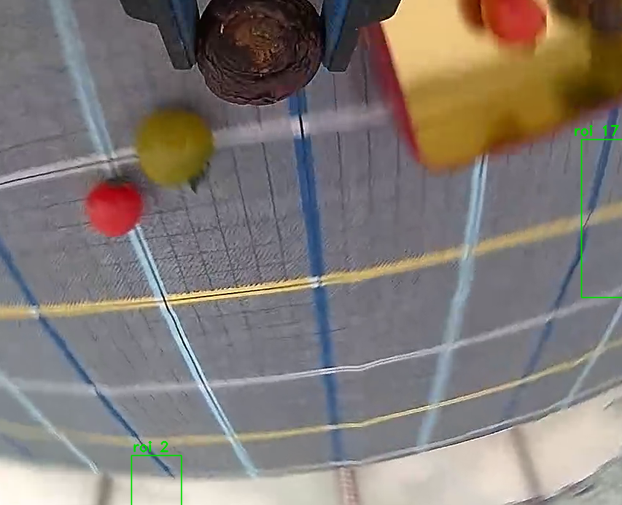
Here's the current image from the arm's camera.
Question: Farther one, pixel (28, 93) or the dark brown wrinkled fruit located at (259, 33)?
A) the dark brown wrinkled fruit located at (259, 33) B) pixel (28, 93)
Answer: B) pixel (28, 93)

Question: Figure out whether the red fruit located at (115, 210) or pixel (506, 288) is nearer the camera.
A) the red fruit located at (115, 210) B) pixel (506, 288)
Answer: A) the red fruit located at (115, 210)

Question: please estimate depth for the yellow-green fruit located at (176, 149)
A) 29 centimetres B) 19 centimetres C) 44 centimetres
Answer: B) 19 centimetres

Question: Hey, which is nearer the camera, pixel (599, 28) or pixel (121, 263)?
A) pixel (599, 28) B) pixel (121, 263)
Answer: A) pixel (599, 28)

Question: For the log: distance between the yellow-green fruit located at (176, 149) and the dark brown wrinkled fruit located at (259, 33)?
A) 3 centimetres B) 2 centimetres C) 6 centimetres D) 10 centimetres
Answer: D) 10 centimetres

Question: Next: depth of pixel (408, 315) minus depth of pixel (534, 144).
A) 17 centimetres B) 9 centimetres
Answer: B) 9 centimetres

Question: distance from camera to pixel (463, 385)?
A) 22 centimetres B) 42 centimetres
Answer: B) 42 centimetres

